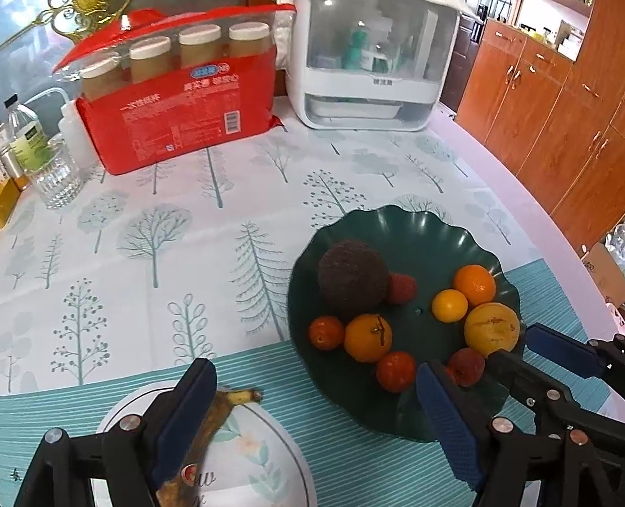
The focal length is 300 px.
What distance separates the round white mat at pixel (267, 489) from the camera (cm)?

17.0

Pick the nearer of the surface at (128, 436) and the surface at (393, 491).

surface at (128, 436)

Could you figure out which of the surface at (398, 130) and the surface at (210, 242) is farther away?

surface at (398, 130)

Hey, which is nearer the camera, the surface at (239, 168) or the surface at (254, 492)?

surface at (254, 492)

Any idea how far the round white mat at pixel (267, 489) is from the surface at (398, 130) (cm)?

55.0

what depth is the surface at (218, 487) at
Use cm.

16.7

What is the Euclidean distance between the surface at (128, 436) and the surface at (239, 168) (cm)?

37.9

